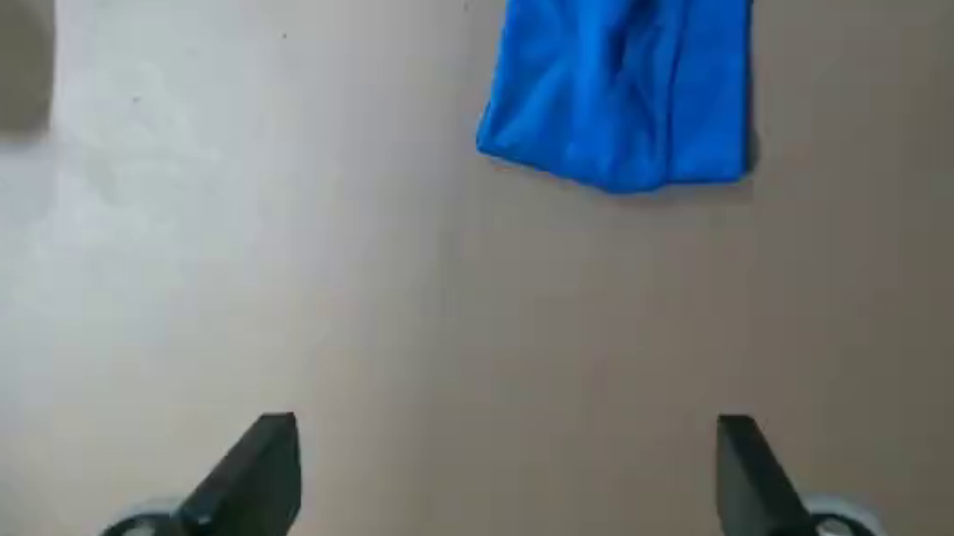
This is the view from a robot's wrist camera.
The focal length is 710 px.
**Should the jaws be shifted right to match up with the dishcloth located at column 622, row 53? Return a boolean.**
True

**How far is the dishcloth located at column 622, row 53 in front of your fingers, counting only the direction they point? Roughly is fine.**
11 inches.

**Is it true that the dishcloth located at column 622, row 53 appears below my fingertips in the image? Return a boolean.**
False.

